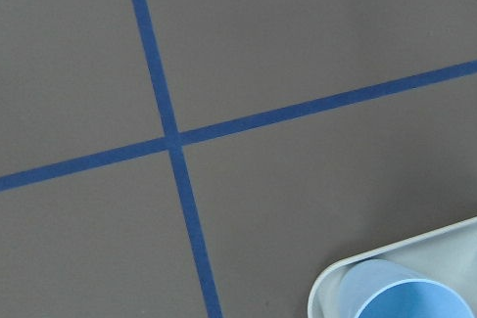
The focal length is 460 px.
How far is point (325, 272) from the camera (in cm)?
32.1
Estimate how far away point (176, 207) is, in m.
0.324
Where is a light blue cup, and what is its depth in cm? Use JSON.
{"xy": [398, 313], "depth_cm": 32.6}
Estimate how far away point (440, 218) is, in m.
0.343
